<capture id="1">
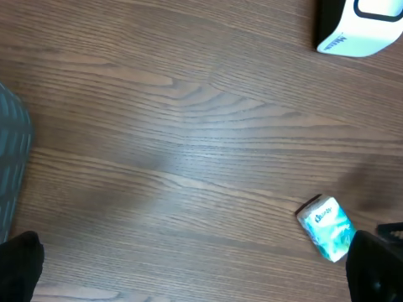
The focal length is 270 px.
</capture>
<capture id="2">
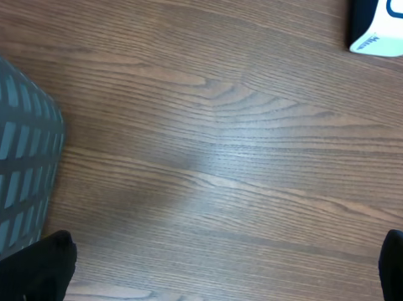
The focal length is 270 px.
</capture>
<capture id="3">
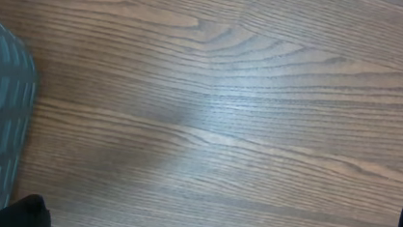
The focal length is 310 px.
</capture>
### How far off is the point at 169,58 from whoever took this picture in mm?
352

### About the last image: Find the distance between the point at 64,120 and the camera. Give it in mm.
338

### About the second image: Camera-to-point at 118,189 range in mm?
346

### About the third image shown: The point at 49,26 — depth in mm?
333

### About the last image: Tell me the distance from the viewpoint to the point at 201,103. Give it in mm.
358

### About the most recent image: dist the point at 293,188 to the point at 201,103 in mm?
151

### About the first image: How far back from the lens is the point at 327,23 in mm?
373

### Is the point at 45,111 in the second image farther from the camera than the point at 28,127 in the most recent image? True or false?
false

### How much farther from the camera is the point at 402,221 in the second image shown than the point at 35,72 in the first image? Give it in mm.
74

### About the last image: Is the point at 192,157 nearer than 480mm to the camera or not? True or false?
true

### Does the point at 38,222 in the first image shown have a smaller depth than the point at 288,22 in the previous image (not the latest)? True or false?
true

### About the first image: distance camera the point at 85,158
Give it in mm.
330

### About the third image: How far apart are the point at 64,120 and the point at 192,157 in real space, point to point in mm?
145

